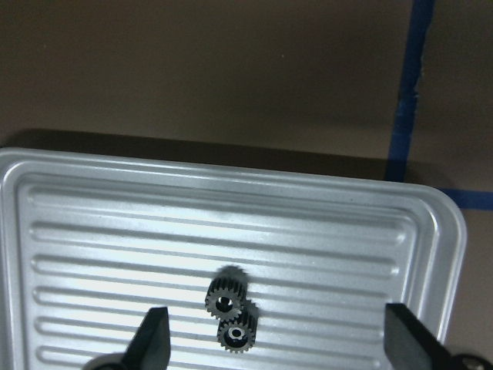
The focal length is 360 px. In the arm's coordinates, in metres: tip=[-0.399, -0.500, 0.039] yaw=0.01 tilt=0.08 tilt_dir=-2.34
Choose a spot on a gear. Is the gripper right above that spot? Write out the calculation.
Gear: pixel (225, 298)
Going straight down, the gripper lands at: (273, 275)
Offset right in the picture ≈ -0.027 m
Offset up in the picture ≈ -0.012 m
Picture right, in the arm's axes = (cos(yaw), sin(yaw)) = (cos(0.01), sin(0.01)) = (1.000, 0.010)
Picture up, in the arm's axes = (-sin(yaw), cos(yaw)) = (-0.010, 1.000)
Move = offset right × picture right + offset up × picture up = -0.027 × (1.000, 0.010) + (-0.012) × (-0.010, 1.000) = (-0.027, -0.012) m
Goal = tip + move = (-0.399, -0.500) + (-0.027, -0.012) = (-0.426, -0.512) m
Length of the move = √((-0.027)² + (-0.012)²) = 0.030 m
Lined up (within 0.02 m)? 0.030 ≥ 0.02, so no
